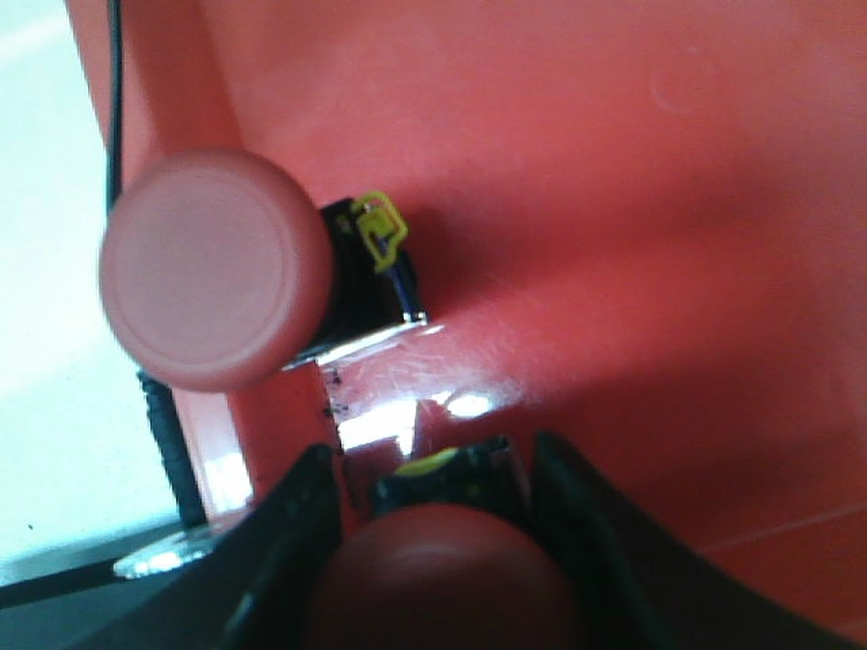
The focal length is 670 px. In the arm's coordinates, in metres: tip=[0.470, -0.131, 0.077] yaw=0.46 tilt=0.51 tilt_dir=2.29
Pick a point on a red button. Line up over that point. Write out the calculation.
Red button: pixel (442, 582)
Going straight down, the gripper lands at: (446, 492)
Offset right in the image ≈ 0.002 m
Offset up in the image ≈ -0.009 m
Image right, in the arm's axes = (cos(yaw), sin(yaw)) = (cos(0.46), sin(0.46)) = (0.896, 0.444)
Image up, in the arm's axes = (-sin(yaw), cos(yaw)) = (-0.444, 0.896)
Move = offset right · image right + offset up · image up = 0.002 · (0.896, 0.444) + (-0.009) · (-0.444, 0.896) = (0.006, -0.007) m
Goal = tip + move = (0.470, -0.131) + (0.006, -0.007) = (0.476, -0.138) m
Length of the move = √(0.006² + (-0.007)²) = 0.009 m
Lined up before moving (within 0.02 m)? 0.009 < 0.02, so yes
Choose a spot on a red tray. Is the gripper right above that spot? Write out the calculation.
Red tray: pixel (649, 203)
Going straight down, the gripper lands at: (446, 492)
Offset right in the image ≈ 0.046 m
Offset up in the image ≈ 0.063 m
Image right, in the arm's axes = (cos(yaw), sin(yaw)) = (cos(0.46), sin(0.46)) = (0.896, 0.444)
Image up, in the arm's axes = (-sin(yaw), cos(yaw)) = (-0.444, 0.896)
Move = offset right · image right + offset up · image up = 0.046 · (0.896, 0.444) + 0.063 · (-0.444, 0.896) = (0.013, 0.077) m
Goal = tip + move = (0.470, -0.131) + (0.013, 0.077) = (0.483, -0.054) m
Length of the move = √(0.013² + 0.077²) = 0.078 m
Lined up (within 0.02 m)? 0.078 ≥ 0.02, so no
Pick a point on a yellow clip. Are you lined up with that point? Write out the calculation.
Yellow clip: pixel (378, 230)
Going straight down, the gripper lands at: (446, 492)
Offset right in the image ≈ -0.015 m
Offset up in the image ≈ 0.051 m
Image right, in the arm's axes = (cos(yaw), sin(yaw)) = (cos(0.46), sin(0.46)) = (0.896, 0.444)
Image up, in the arm's axes = (-sin(yaw), cos(yaw)) = (-0.444, 0.896)
Move = offset right · image right + offset up · image up = -0.015 · (0.896, 0.444) + 0.051 · (-0.444, 0.896) = (-0.036, 0.039) m
Goal = tip + move = (0.470, -0.131) + (-0.036, 0.039) = (0.434, -0.092) m
Length of the move = √((-0.036)² + 0.039²) = 0.053 m
Lined up (within 0.02 m)? 0.053 ≥ 0.02, so no
